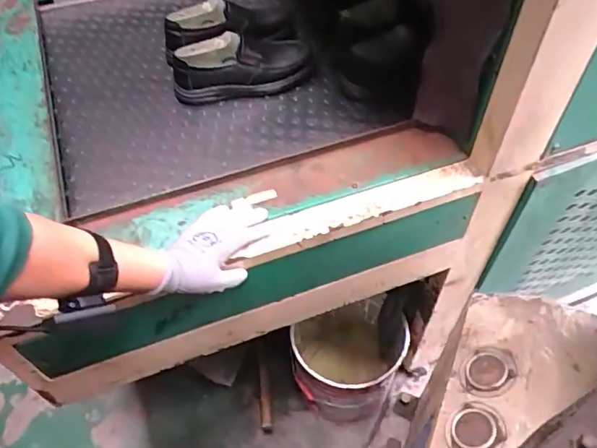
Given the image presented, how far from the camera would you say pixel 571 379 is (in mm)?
784

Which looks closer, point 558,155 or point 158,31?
point 558,155

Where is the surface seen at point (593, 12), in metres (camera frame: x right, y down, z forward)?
(0.342, -0.245, 0.574)

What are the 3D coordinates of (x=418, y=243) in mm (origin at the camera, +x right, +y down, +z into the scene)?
(209, 35, 865)

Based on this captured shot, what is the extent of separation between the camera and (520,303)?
0.874m

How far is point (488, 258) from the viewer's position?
3.397ft

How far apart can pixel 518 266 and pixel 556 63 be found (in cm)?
59.6

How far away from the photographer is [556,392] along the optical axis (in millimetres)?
773

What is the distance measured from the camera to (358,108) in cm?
93.2

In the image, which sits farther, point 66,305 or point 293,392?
point 293,392

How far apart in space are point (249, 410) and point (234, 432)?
0.074m

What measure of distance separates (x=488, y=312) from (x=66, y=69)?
1016mm

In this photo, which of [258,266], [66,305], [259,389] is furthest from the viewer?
[259,389]

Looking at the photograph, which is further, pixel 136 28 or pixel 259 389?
pixel 259 389

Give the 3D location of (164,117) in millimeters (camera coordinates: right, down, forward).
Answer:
(-260, -206, 959)

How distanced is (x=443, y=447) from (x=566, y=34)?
604mm

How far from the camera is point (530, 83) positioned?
0.659 m

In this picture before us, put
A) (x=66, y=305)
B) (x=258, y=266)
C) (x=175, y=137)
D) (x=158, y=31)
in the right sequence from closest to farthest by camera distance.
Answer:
(x=66, y=305) < (x=258, y=266) < (x=175, y=137) < (x=158, y=31)

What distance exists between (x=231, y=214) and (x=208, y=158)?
18.3 cm

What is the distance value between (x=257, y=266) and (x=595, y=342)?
0.565m

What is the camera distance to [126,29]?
1189 mm

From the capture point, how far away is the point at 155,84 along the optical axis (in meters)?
1.033

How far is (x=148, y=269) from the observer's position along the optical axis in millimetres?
601
